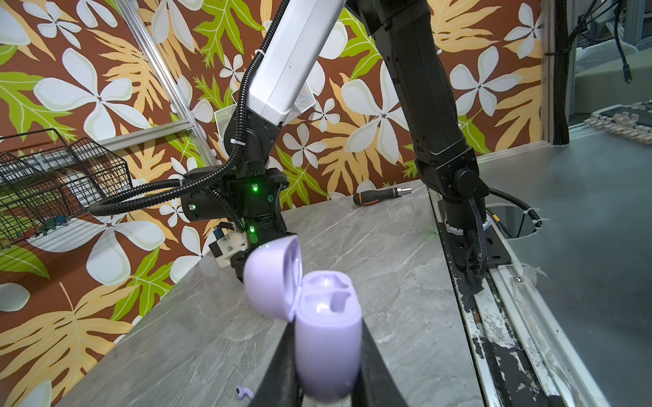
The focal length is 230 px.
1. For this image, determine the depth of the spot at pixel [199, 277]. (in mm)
645 millimeters
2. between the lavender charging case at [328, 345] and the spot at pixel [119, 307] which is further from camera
the spot at pixel [119, 307]
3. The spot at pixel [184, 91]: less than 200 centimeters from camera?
yes
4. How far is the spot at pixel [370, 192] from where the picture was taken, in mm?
635 millimeters
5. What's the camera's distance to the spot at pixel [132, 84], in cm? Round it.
70 centimeters
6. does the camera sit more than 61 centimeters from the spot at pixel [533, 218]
no
